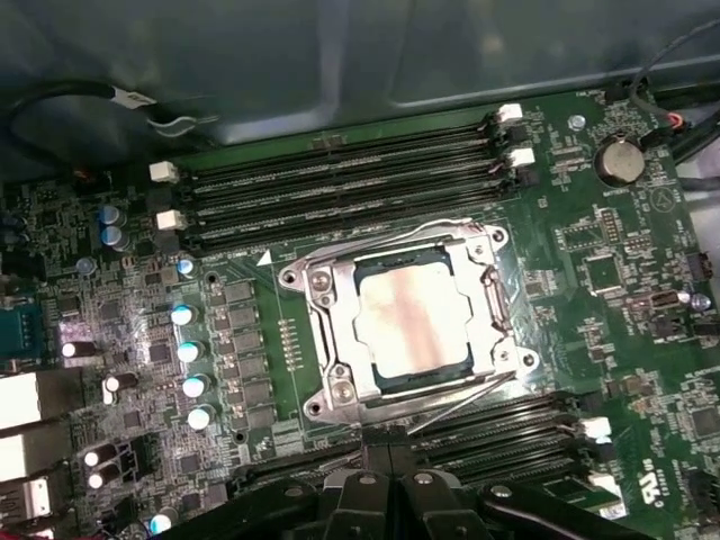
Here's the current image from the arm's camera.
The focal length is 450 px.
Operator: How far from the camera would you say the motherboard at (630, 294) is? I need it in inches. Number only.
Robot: 7.9
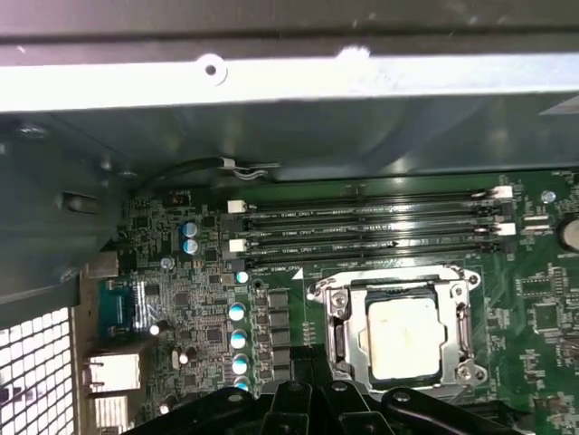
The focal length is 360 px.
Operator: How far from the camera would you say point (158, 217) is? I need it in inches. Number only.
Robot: 7.9
